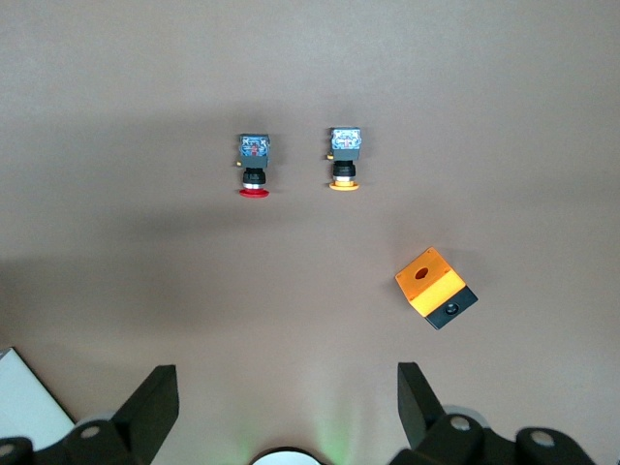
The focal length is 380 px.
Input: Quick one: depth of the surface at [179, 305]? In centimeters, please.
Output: 55.6 centimeters.
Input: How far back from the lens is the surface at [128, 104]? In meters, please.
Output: 0.451 meters.
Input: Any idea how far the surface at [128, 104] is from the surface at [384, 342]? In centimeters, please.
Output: 50.0 centimeters.
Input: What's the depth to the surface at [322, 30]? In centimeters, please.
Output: 43.5 centimeters.
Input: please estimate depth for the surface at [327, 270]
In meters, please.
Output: 0.552 meters.
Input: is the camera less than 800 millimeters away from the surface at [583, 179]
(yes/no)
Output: Yes.
